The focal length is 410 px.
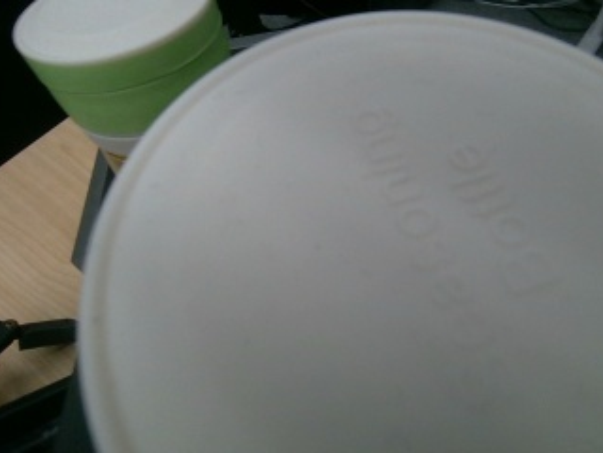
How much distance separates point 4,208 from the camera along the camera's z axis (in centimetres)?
50.3

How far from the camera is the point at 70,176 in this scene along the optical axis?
51.9cm

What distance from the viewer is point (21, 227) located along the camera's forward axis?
48.4 cm

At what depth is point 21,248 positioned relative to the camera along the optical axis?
0.467 metres

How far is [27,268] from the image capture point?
0.450m

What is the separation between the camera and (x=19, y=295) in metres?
0.433

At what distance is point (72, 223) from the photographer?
477 millimetres

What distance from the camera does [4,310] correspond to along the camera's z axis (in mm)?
425
